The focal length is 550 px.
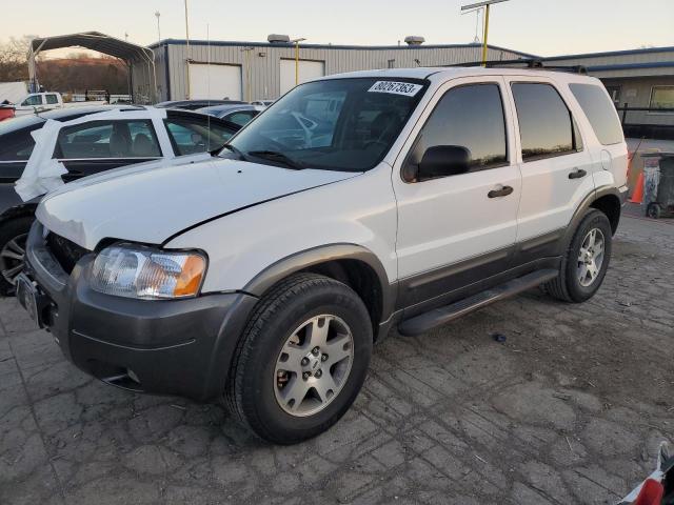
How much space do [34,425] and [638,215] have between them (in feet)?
30.3

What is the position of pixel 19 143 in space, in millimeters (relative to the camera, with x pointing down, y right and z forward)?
(-958, -2791, 4828)

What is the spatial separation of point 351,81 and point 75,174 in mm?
2742

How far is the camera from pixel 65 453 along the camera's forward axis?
106 inches

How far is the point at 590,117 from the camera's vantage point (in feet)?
14.8

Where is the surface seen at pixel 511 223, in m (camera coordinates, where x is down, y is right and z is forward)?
(-0.20, 1.19, 3.74)

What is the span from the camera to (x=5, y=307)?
456 centimetres

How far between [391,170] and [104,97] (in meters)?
35.1

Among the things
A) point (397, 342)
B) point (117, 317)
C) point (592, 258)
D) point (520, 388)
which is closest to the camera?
point (117, 317)

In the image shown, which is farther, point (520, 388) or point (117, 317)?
point (520, 388)

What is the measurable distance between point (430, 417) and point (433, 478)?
51cm

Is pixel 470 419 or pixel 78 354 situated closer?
pixel 78 354

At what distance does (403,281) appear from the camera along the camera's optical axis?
3102 millimetres

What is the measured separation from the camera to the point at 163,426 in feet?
9.62

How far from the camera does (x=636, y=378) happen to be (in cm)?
356

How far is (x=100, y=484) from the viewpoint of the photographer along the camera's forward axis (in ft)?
8.17

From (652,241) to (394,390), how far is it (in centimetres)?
555

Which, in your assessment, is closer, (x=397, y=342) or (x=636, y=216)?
(x=397, y=342)

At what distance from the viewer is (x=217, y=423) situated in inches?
117

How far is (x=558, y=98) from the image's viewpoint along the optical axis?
4.23m

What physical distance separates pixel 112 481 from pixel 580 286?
12.7ft

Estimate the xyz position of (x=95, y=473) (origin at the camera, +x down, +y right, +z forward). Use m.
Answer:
(1.03, -1.12, 2.56)

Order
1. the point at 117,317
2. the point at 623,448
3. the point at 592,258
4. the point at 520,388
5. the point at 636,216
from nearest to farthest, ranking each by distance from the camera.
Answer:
the point at 117,317
the point at 623,448
the point at 520,388
the point at 592,258
the point at 636,216
